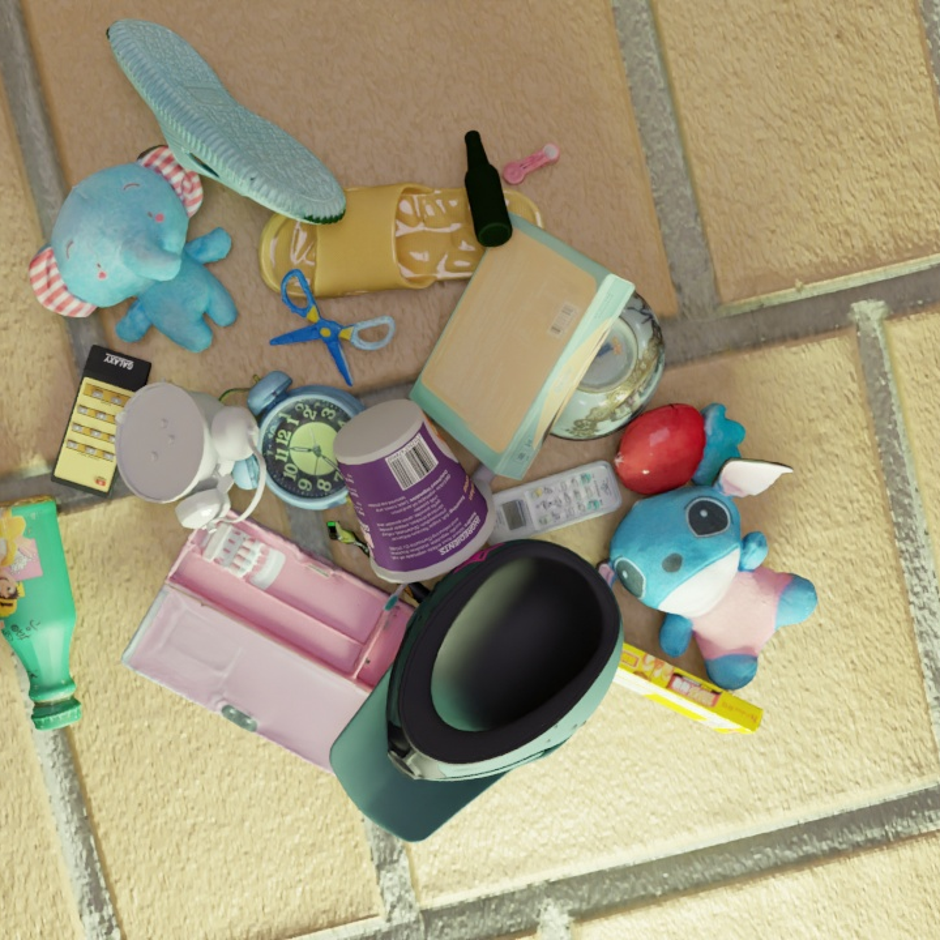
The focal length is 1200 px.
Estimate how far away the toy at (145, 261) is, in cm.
106.3
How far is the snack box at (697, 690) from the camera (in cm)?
111.5
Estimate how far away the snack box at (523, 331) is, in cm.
104.4
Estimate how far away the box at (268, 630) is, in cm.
111.5
